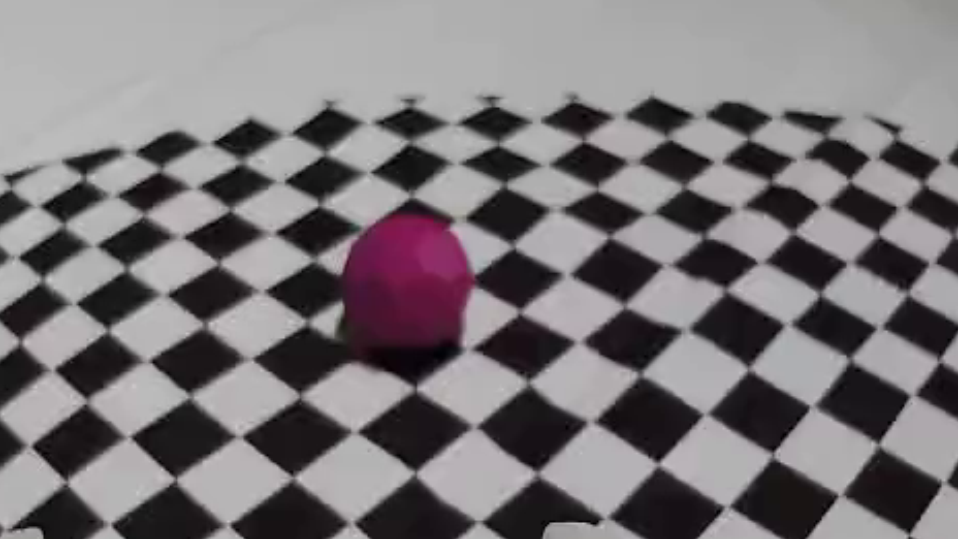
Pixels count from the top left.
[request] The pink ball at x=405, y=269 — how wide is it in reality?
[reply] The pink ball at x=405, y=269: about 32 millimeters.
